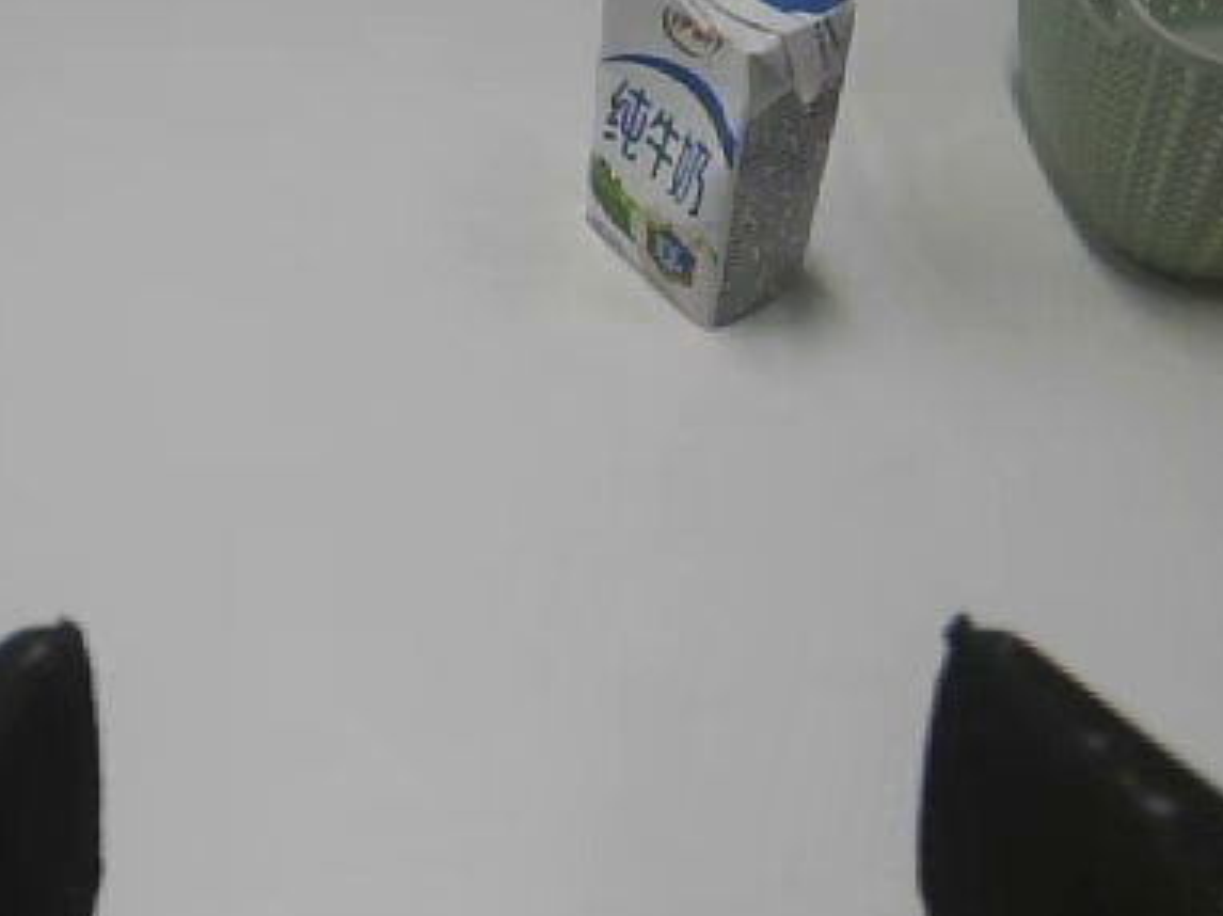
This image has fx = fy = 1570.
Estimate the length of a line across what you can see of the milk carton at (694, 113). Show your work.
True size ≈ 7.2 cm
Edges: (598, 96), (827, 138)
Size in pixels = √((827 - 598)² + (138 - 96)²) = 233 px
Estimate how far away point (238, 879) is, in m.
0.362
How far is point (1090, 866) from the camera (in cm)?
9.2
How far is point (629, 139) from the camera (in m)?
0.481
